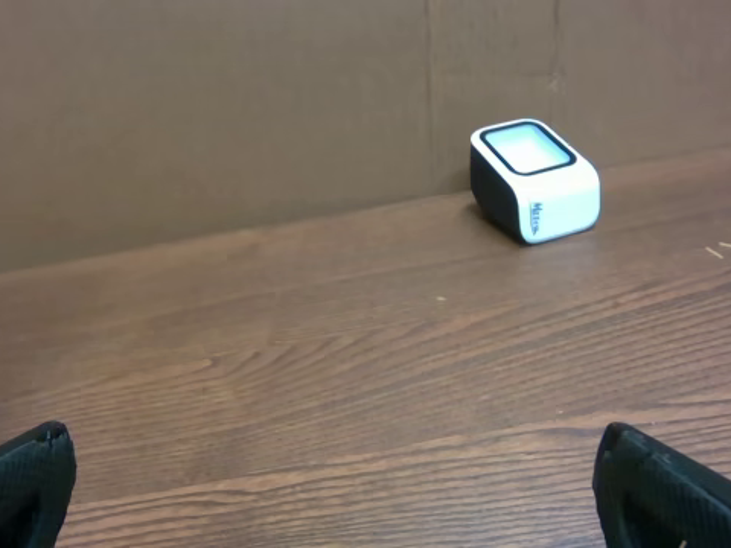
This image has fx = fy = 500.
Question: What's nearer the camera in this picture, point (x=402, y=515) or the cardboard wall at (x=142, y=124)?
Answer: Point (x=402, y=515) is closest.

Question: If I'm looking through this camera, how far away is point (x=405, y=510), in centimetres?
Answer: The camera is 26.6 centimetres from point (x=405, y=510).

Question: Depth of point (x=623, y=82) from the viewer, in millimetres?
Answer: Roughly 613 millimetres.

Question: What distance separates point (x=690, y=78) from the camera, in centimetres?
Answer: It's 62.2 centimetres away.

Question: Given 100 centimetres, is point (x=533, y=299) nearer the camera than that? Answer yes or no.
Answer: Yes

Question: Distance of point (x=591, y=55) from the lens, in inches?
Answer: I'd say 23.3 inches.

